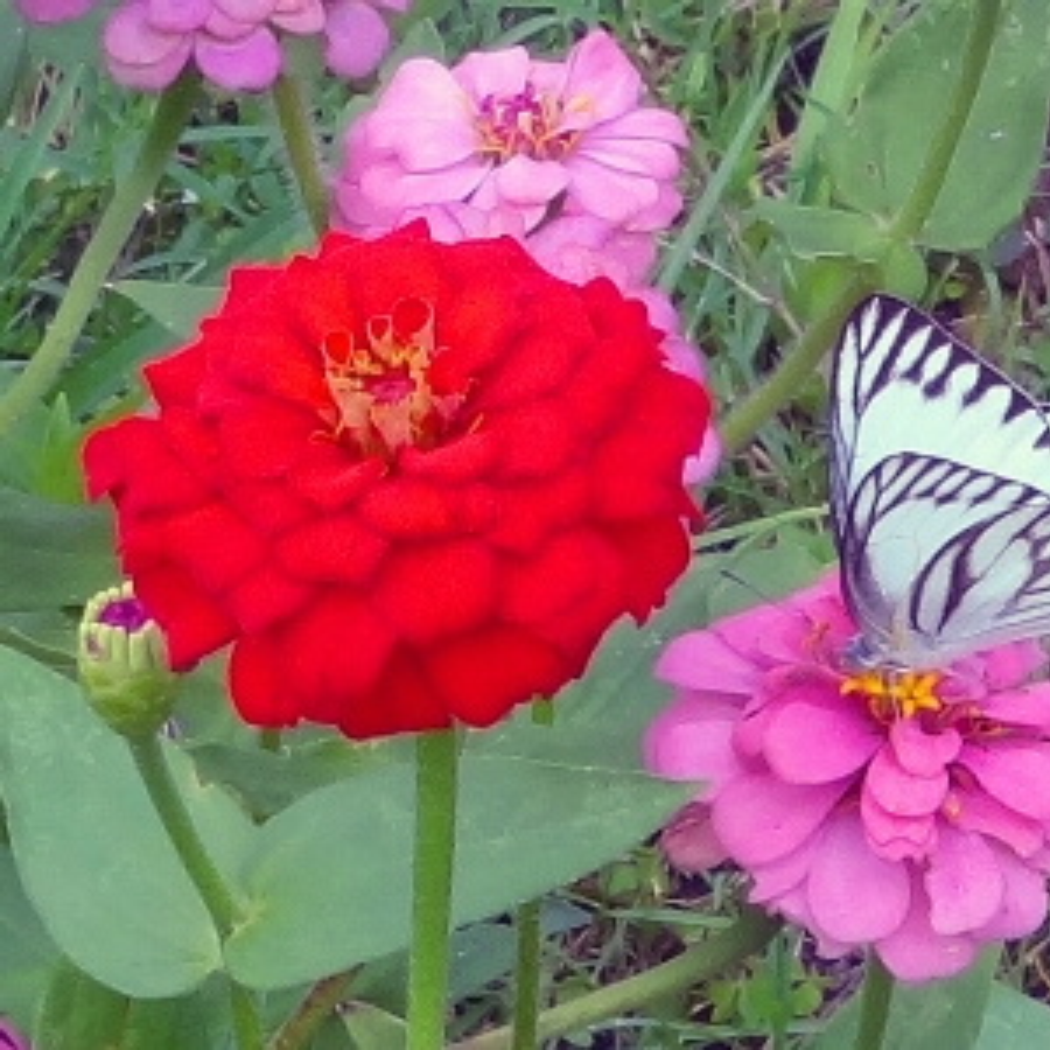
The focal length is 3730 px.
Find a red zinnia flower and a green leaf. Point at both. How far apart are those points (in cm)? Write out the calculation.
Red zinnia flower: pixel (400, 484), depth ≈ 39.4 cm
Green leaf: pixel (372, 838), depth ≈ 47.3 cm
Gap in the image plane ≈ 4.6 cm
Depth gap = 47.3 - 39.4 = 7.9 cm
Distance = √(gap in the image plane² + depth gap²) = √(4.6² + 7.9²) = 9.1 cm
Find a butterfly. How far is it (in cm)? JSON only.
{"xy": [978, 498], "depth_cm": 48.5}
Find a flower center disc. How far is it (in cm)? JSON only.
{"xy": [386, 383], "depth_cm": 40.7}
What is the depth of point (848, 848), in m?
0.469
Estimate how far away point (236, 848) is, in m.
0.491
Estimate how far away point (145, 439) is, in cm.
40.8
